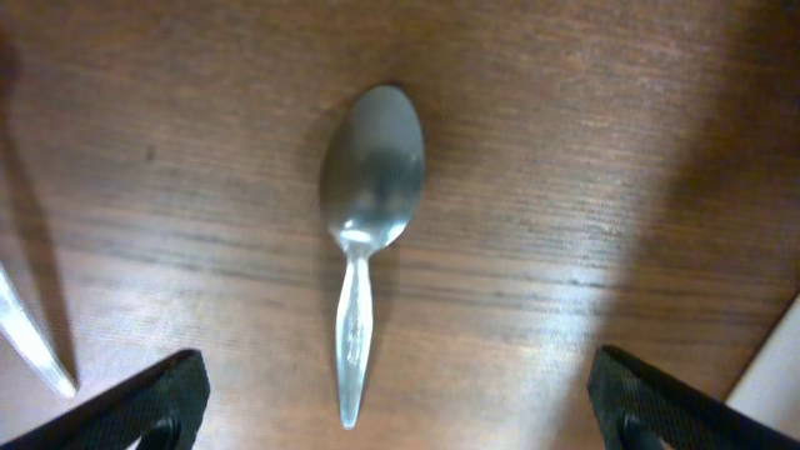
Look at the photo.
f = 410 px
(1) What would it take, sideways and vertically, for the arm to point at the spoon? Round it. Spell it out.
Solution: One centimetre left; four centimetres up.
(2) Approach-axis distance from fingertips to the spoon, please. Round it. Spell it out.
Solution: Three centimetres.
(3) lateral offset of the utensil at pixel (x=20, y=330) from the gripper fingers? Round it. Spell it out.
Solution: Fourteen centimetres left.
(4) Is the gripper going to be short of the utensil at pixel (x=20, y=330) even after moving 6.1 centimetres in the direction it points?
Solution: No.
